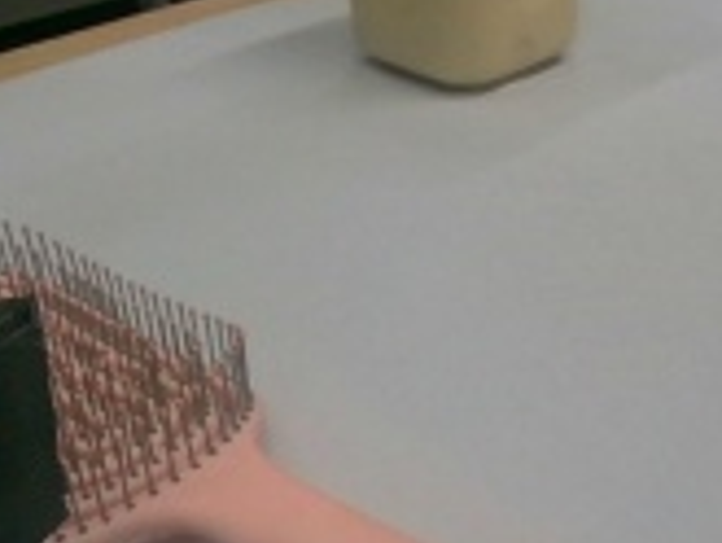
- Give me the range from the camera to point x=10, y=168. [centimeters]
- Around 37.3 cm.
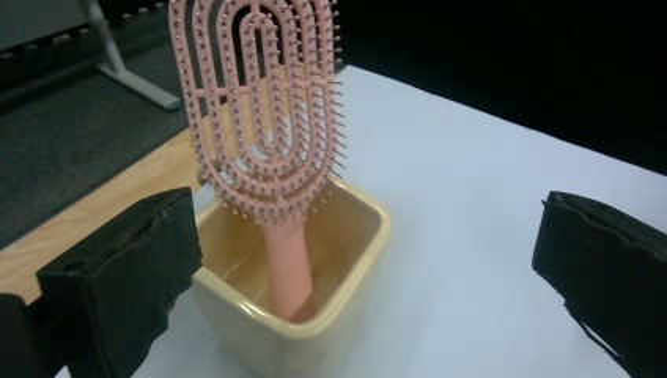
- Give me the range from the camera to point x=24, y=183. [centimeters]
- Around 115.6 cm.
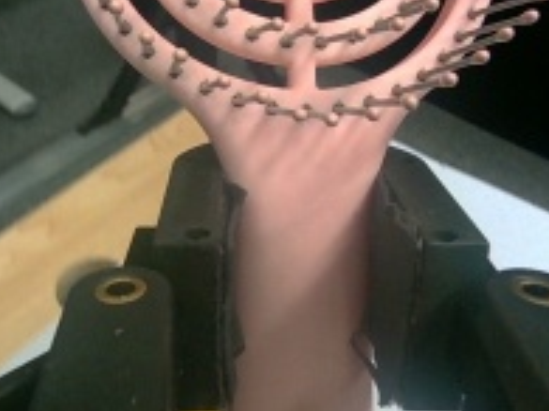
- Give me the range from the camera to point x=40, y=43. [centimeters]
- Around 181.0 cm.
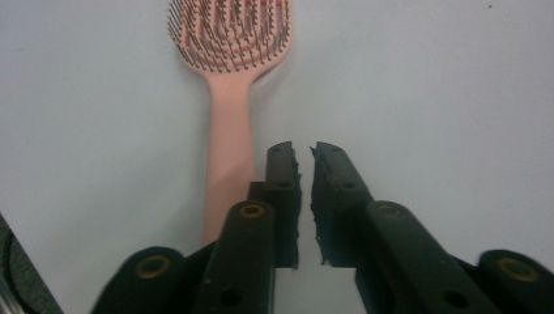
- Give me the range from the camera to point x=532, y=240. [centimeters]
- Around 15.4 cm.
